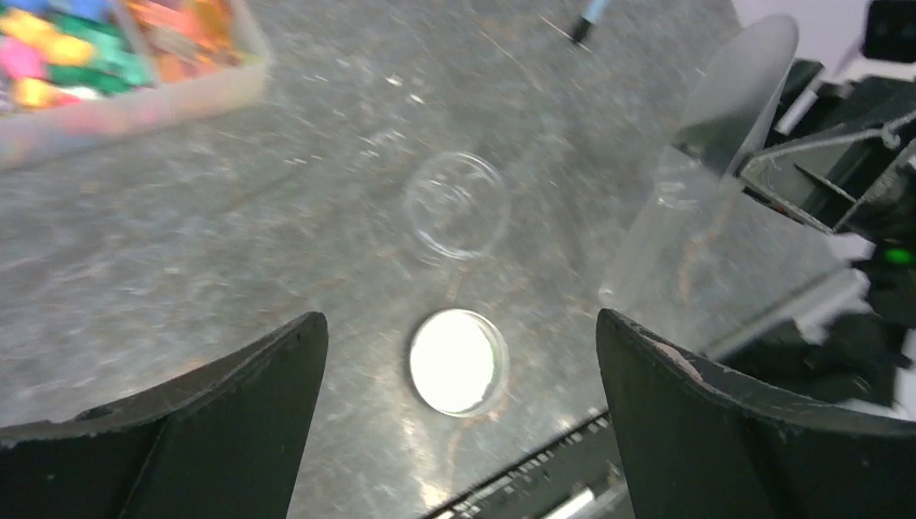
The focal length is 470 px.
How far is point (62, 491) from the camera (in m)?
0.05
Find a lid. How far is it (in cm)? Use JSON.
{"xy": [458, 361], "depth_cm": 39.0}
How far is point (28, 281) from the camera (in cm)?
27.8
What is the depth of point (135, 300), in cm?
30.0
